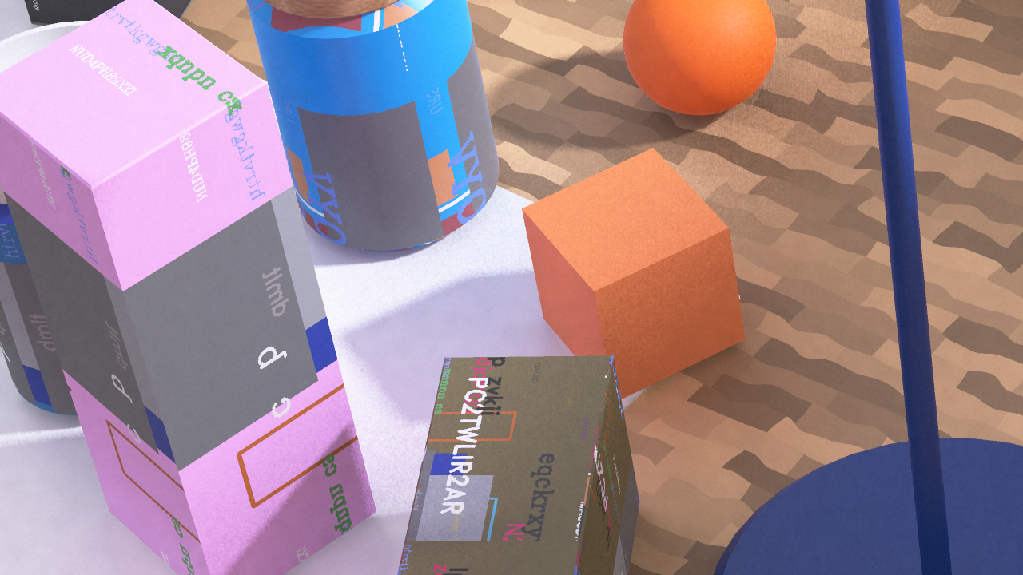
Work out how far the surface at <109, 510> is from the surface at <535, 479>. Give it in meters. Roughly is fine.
0.2 m.
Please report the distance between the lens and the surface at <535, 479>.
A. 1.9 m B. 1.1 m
B
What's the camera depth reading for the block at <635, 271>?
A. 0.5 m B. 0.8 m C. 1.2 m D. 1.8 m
C
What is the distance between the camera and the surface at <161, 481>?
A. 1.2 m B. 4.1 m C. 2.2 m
A
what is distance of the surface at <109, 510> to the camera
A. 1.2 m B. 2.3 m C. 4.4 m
A
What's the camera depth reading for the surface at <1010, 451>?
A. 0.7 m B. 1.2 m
B
